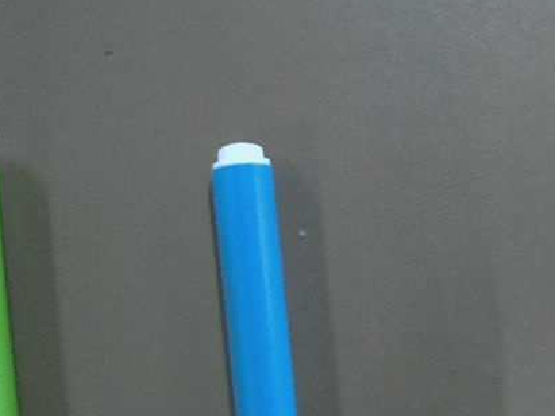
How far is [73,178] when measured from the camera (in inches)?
6.80

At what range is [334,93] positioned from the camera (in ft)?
0.556

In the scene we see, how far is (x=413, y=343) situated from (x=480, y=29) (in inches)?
3.41

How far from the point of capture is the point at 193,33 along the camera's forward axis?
174mm

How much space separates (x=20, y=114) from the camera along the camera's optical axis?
175mm

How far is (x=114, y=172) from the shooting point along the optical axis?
0.172 meters

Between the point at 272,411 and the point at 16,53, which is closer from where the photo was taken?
the point at 272,411

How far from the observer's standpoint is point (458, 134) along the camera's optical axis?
166 millimetres

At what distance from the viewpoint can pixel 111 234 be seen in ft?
0.560

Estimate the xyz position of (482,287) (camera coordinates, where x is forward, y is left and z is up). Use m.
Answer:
(0.163, -0.054, -0.021)

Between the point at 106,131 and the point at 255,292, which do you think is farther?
the point at 106,131

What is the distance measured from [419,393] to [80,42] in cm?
13.3

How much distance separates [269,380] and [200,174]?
0.058m

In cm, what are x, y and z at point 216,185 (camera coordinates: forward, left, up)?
(15.9, 1.5, 0.6)

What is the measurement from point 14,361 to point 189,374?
0.046 meters

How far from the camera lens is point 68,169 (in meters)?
0.173

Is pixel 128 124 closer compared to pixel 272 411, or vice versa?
pixel 272 411

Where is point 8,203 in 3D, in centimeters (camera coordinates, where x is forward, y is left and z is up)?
(17.3, 7.4, 0.1)

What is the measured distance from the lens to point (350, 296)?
0.165 m

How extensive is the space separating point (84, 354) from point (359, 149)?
0.093m

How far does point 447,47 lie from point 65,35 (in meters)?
0.105
